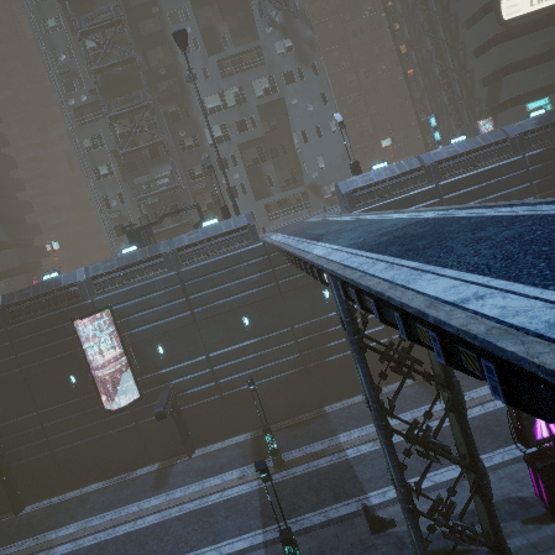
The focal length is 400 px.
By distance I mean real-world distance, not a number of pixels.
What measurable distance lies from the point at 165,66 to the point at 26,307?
2620 centimetres

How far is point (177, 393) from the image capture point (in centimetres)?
2683

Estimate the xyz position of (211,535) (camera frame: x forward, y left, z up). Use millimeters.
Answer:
(19684, 3243, -12210)

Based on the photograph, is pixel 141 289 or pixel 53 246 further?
pixel 53 246

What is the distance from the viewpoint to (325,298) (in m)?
27.2

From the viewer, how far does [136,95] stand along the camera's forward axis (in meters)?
34.5

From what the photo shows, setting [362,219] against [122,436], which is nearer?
[362,219]

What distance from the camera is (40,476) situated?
2645cm

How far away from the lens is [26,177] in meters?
62.3

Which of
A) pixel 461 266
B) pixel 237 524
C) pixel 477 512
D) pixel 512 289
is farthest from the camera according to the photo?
pixel 237 524

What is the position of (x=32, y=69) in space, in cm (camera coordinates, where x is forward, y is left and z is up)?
(6321, 4344, 3688)

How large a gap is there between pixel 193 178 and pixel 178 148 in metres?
3.27

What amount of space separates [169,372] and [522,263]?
951 inches

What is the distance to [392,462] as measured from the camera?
46.6ft

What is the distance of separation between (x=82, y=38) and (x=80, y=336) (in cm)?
2745

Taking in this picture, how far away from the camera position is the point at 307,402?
2804 cm

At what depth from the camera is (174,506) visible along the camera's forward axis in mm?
22477

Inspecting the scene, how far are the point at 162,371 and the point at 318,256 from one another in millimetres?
18415

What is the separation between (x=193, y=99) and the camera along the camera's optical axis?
37.3m

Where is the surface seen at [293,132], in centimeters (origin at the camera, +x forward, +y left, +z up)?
(4008, -153, 1502)

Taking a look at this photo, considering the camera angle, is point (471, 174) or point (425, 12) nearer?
point (471, 174)

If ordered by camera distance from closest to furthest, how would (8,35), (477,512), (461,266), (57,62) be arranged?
(461,266)
(477,512)
(57,62)
(8,35)

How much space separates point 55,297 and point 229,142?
72.9 ft
